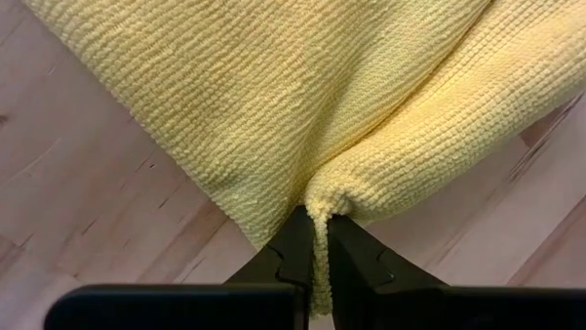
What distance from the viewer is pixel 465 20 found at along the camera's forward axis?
0.108 metres

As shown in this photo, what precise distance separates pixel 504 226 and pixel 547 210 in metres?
0.023

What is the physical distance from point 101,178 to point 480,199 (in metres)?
0.147

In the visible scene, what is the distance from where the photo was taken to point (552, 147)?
0.136 m

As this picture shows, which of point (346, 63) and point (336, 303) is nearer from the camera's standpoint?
point (336, 303)

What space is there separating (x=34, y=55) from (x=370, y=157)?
10.3 centimetres

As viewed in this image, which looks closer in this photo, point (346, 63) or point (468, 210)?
point (346, 63)

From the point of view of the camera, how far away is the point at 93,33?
0.089m

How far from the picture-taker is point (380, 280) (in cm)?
6.0

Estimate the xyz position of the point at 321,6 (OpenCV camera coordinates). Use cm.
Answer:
(0.9, -5.0, 10.0)

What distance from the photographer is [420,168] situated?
10.0 centimetres

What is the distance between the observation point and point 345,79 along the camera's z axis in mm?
109

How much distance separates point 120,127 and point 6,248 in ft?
0.172

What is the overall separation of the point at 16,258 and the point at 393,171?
123mm

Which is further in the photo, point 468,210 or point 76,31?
point 468,210

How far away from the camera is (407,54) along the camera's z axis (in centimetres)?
10.8

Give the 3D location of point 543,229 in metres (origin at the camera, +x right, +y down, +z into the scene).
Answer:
(0.117, 0.030, 0.146)

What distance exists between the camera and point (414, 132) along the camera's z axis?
0.102 m

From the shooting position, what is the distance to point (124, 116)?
0.323ft

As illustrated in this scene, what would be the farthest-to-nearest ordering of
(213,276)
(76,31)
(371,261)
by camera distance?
(213,276)
(76,31)
(371,261)

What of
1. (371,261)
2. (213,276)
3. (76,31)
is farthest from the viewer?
(213,276)

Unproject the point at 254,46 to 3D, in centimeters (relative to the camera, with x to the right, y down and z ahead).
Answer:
(-1.2, -3.8, 10.1)

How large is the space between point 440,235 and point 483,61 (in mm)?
71
